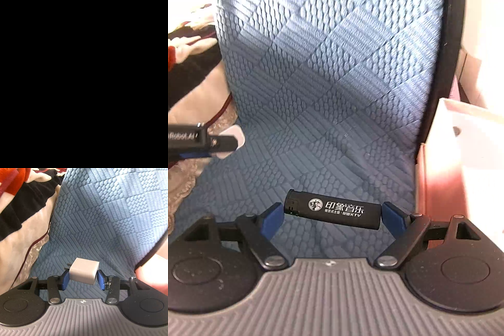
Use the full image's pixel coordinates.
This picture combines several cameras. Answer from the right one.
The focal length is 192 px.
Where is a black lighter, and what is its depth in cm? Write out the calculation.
Position in the image: (333, 209)
Edges: (330, 223), (335, 197)
Size in pixels = √((335 − 330)² + (223 − 197)²) = 26 px
True size ≈ 1.8 cm
Depth = focal length × true size / size in pixels = 192 × 1.8 / 26 = 13.3 cm
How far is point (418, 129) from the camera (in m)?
0.27
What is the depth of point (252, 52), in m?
0.27
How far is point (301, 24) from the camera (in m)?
0.22
